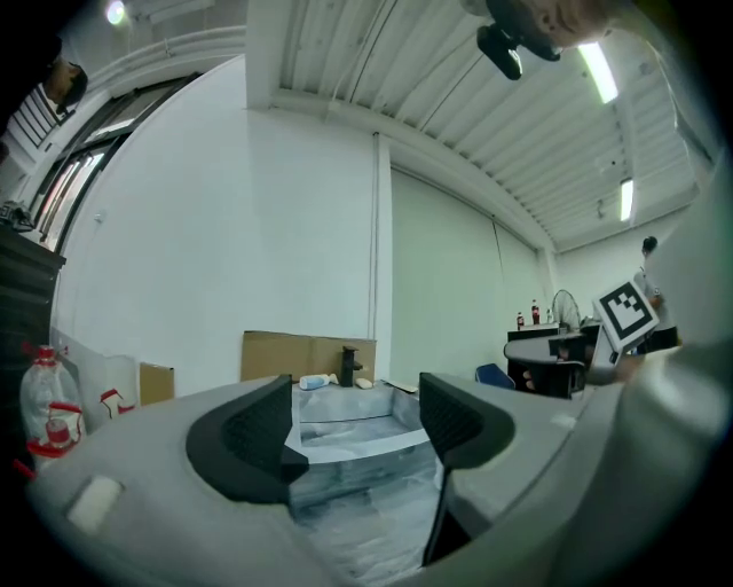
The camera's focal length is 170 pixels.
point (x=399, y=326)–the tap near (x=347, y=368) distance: 58.7 cm
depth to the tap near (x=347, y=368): 68.9 cm
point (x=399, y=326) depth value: 117.9 cm
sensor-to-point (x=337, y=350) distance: 76.4 cm
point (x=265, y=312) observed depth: 72.2 cm
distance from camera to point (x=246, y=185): 79.4 cm
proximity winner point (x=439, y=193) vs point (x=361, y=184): point (x=361, y=184)
